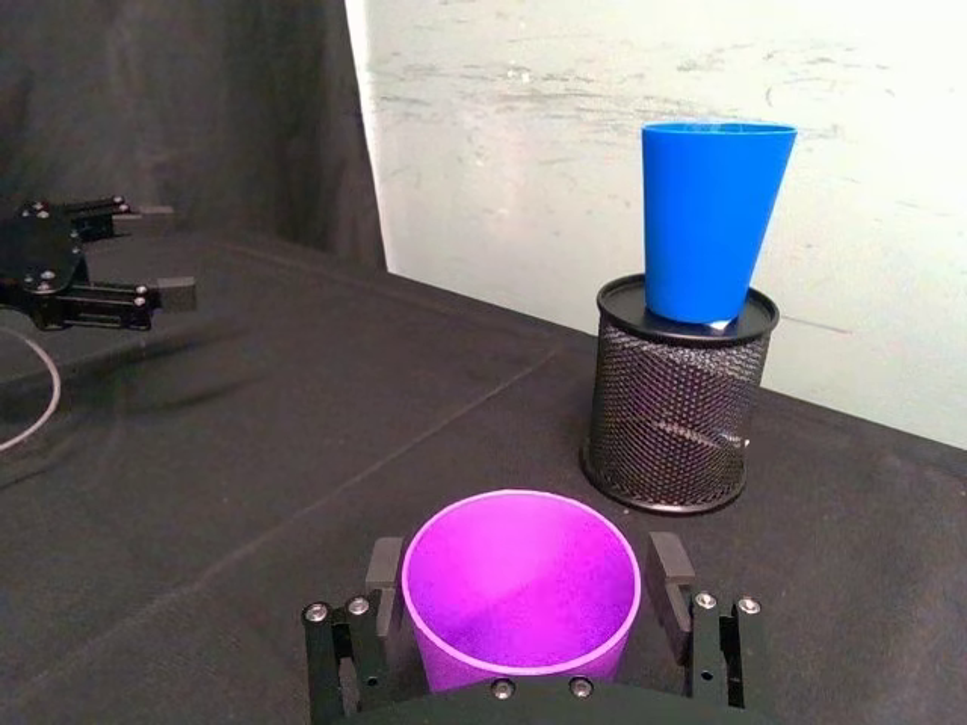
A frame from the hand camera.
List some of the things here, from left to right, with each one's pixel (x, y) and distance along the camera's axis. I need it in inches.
black mesh pencil holder: [673, 402], 10.7 in
blue cup: [712, 189], 9.4 in

